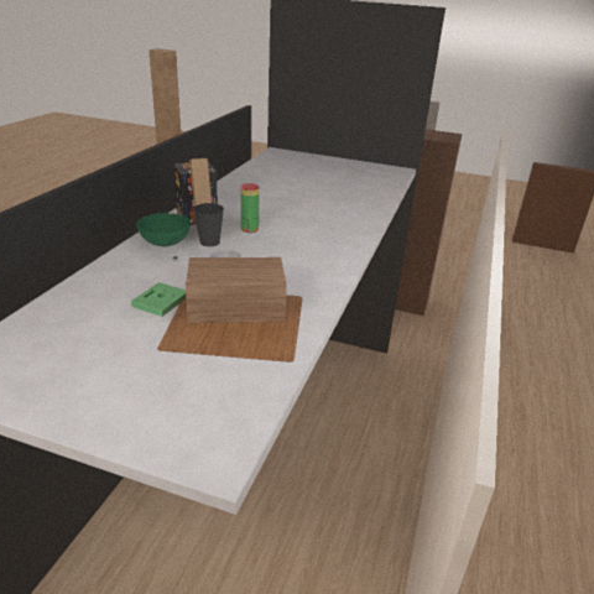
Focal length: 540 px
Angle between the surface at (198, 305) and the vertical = 0 degrees
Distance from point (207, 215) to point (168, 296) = 29.6 cm
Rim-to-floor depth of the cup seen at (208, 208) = 9.6 cm
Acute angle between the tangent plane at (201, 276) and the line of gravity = 90 degrees
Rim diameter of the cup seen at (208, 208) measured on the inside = 7.6 cm
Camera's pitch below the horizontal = 31 degrees
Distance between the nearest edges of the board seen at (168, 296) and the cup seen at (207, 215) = 24.0 cm
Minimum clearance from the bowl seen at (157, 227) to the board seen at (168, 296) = 18.6 cm
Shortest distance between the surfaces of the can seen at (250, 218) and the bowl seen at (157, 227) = 15.0 cm
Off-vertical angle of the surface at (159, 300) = 87 degrees
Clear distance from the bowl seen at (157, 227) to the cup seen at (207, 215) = 1.6 cm
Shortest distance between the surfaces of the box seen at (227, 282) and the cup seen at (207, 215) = 23.2 cm
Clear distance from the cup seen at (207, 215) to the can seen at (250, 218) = 7.5 cm
